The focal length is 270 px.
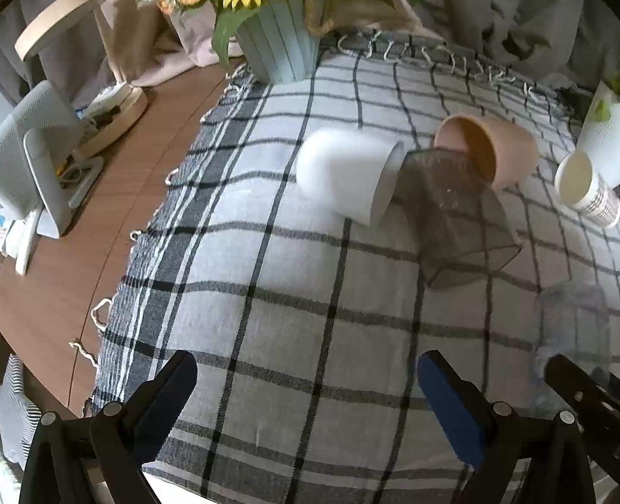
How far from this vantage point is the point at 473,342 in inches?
6.26

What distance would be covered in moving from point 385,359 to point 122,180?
35.8cm

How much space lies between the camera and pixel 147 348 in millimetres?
174

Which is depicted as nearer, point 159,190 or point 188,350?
point 188,350

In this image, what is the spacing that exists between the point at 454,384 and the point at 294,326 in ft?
0.387

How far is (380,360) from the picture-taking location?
0.161 meters

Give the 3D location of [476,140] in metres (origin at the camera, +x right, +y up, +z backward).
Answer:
(0.140, 0.098, -0.182)

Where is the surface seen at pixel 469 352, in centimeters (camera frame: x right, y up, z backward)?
(11.3, -6.8, -15.6)

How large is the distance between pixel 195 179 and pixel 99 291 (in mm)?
152

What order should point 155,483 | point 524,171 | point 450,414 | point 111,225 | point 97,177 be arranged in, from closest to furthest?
1. point 450,414
2. point 155,483
3. point 524,171
4. point 111,225
5. point 97,177

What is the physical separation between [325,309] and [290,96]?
0.909 ft

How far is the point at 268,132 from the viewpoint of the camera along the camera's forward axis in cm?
27.3

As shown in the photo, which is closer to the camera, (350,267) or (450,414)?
(450,414)

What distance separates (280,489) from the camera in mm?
123

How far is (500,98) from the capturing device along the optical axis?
313mm

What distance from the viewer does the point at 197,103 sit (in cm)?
34.3

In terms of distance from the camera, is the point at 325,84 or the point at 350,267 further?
the point at 325,84

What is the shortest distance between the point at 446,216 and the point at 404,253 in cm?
5.5

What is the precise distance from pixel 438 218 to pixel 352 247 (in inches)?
2.79

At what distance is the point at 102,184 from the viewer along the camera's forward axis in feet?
0.931

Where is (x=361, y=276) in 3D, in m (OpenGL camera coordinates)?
(0.037, -0.017, -0.190)

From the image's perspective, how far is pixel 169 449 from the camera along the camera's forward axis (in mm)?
136

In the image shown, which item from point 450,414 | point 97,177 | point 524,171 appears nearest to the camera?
point 450,414
